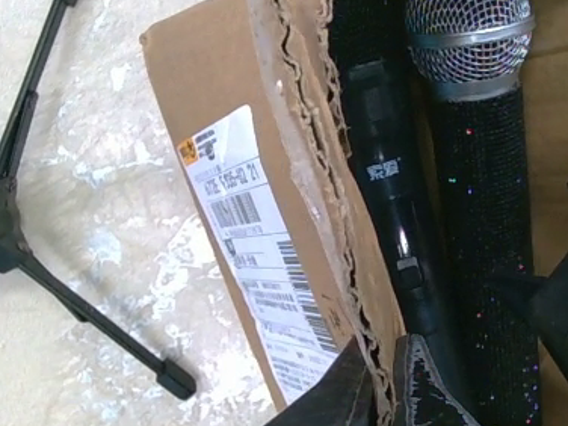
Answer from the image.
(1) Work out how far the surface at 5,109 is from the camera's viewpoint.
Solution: Somewhere near 13.2in.
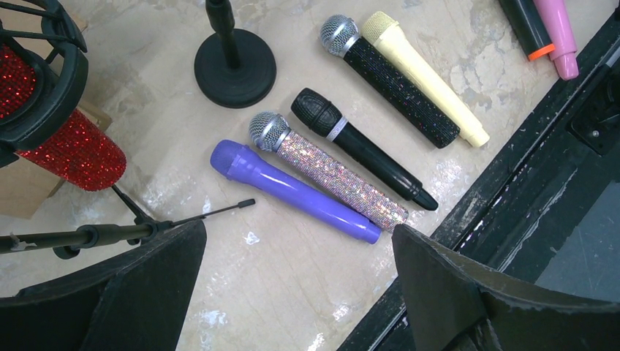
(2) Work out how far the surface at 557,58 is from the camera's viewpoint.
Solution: Somewhere near 18.3in.
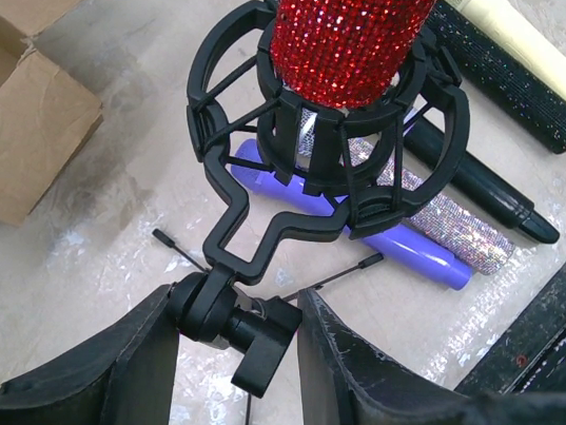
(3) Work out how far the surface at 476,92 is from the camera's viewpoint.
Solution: Somewhere near 18.1in.
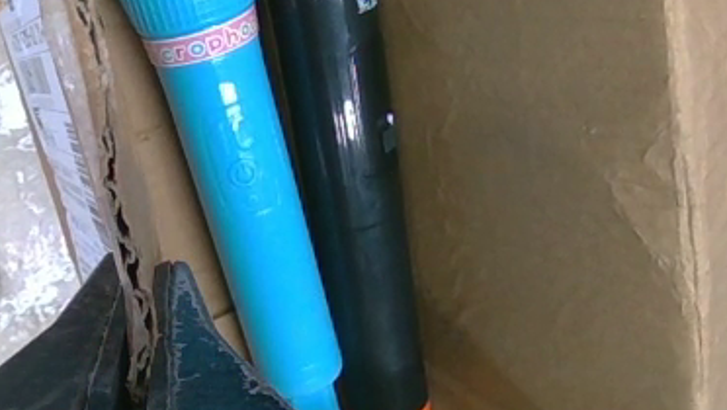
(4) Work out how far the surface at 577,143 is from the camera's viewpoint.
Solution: Somewhere near 10.1in.
